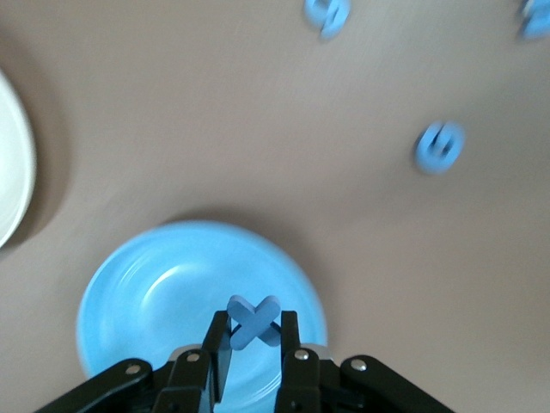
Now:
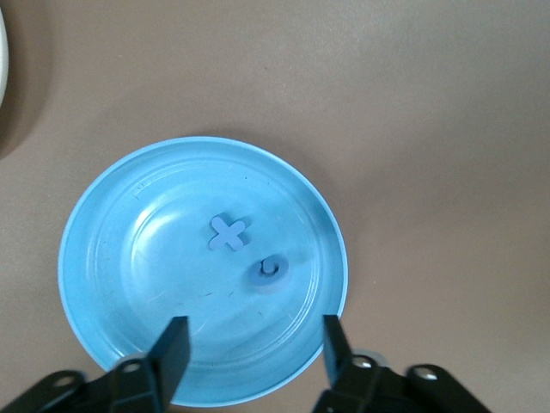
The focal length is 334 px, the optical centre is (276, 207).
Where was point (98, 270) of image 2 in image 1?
[111, 330]
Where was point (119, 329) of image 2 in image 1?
hidden
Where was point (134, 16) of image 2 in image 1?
[138, 116]
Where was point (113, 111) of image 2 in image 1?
[121, 195]
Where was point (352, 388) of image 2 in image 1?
on the gripper
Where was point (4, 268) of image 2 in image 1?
[36, 323]
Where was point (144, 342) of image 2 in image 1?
hidden
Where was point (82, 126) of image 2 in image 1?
[97, 208]
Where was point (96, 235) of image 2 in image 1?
[109, 301]
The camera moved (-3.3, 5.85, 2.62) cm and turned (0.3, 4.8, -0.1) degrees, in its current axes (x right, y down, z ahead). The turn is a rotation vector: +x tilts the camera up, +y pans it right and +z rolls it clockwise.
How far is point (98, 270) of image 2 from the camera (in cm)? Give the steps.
Same point in image 1: (111, 330)
Lens distortion: small
With the camera's turn undone = (111, 330) rotated by (-0.3, -4.8, 0.1) degrees = (74, 338)
Shift in y = 338 - 270 = 68 px
Pixels from centre = 338 - 207 = 131 px
Depth = (focal length * move down - pixels from centre * move ahead) / shift = (334 * 5.85 - 131 * 2.62) / 68 = (1953.9 - 343.22) / 68 = 1610.68 / 68 = 23.7 cm
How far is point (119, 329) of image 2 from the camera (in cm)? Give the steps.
Same point in image 1: hidden, so can't triangulate
Depth ≈ 24.3 cm
